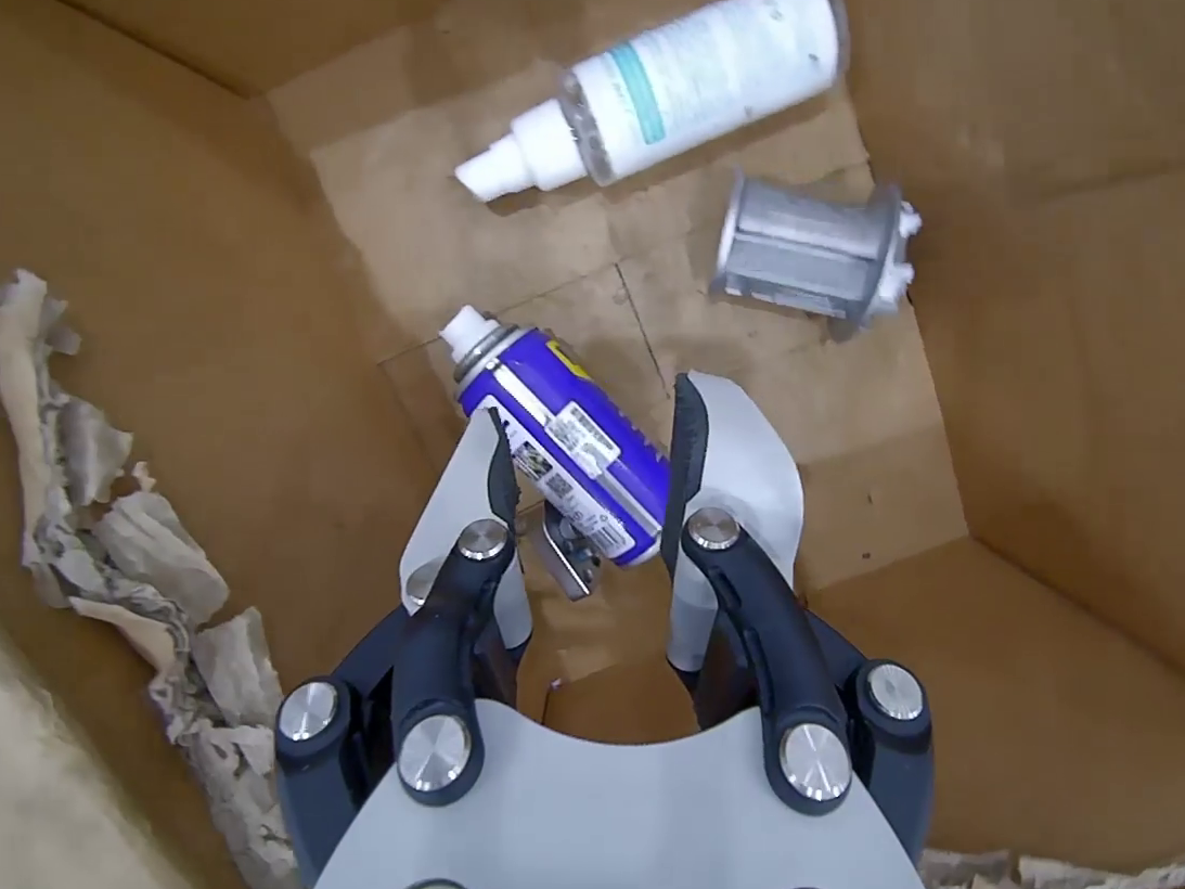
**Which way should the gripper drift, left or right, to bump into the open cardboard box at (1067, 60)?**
right

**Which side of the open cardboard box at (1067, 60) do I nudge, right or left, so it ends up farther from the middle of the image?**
left

